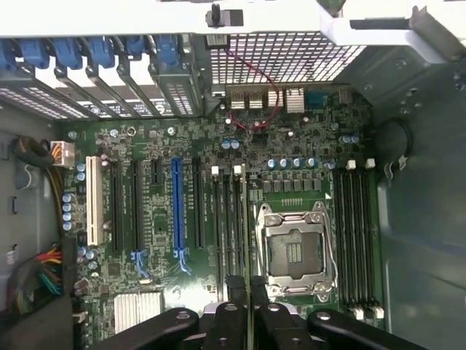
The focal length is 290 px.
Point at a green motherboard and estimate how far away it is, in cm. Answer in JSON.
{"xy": [227, 171], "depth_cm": 27.6}
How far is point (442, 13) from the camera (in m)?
0.16
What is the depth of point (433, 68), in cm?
17.7
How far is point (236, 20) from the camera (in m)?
0.15
